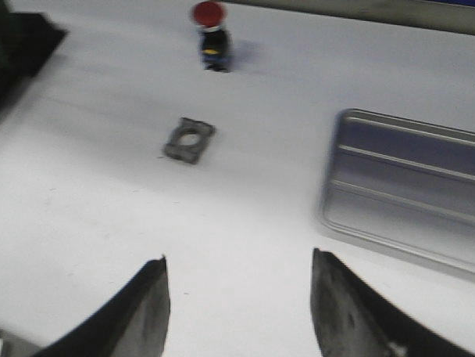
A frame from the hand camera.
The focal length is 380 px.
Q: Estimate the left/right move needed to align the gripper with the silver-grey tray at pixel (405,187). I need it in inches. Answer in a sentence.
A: Relative to the jaws, the side-to-side position of the silver-grey tray at pixel (405,187) is 6.5in to the right.
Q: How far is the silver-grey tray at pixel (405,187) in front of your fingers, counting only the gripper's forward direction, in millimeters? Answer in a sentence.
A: Moving straight along its axis, the tool tip reaches the level of the silver-grey tray at pixel (405,187) after 256mm.
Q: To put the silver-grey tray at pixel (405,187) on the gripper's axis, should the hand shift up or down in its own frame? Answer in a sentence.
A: For pointing at the silver-grey tray at pixel (405,187), the required vertical shift in the gripper frame is down.
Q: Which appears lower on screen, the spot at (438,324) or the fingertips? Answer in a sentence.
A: In the 2D image, the spot at (438,324) appears lower than the fingertips.
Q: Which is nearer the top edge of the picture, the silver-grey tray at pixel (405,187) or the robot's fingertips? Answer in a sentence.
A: The silver-grey tray at pixel (405,187) is closer to the top edge than the robot's fingertips.
